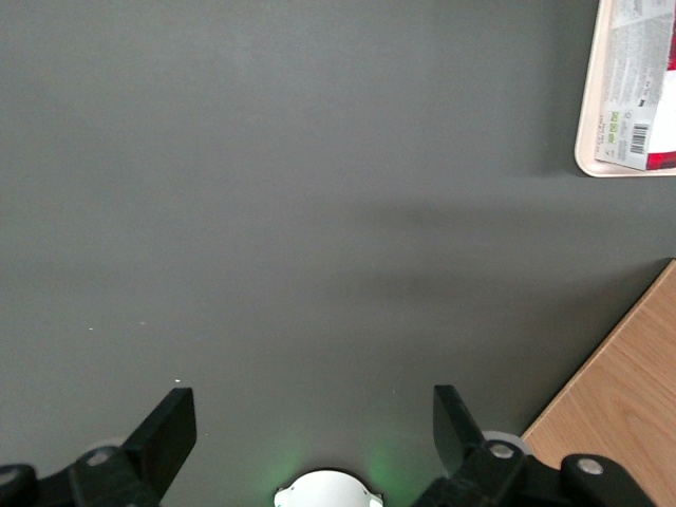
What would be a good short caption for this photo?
Gripper over a mostly empty grey surface
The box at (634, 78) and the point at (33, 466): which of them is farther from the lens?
The point at (33, 466).
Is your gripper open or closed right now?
My gripper is open, with its two black fingers spread apart.
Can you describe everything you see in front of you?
I see a mostly bare grey surface with my two black gripper fingers at the bottom edge and a white rounded part between them. In the top right corner, a pale pinkish tray holds a white and red package with printed text and a barcode. Below it on the right is the corner of something with a light wood-grain surface.
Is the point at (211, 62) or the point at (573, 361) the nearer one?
The point at (211, 62).
